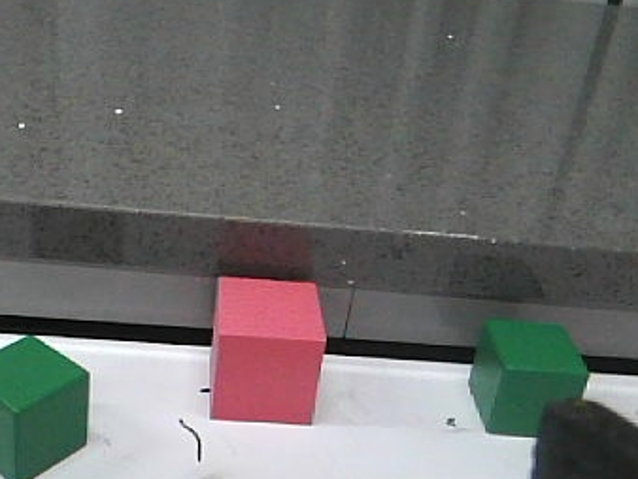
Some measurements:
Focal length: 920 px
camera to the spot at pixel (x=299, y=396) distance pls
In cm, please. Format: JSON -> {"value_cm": 52.0}
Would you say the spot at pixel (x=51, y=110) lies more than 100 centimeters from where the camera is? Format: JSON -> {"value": false}
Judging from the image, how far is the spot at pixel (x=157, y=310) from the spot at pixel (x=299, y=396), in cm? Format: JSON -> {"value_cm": 11.2}
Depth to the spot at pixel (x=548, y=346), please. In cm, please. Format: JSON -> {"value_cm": 55.3}
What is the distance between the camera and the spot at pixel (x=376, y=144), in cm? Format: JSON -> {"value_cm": 66.6}
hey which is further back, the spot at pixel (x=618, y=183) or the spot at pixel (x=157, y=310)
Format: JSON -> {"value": "spot at pixel (x=618, y=183)"}
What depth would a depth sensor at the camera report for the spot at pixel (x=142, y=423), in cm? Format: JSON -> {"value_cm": 51.1}
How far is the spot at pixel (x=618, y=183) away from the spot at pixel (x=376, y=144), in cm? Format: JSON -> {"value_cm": 16.5}
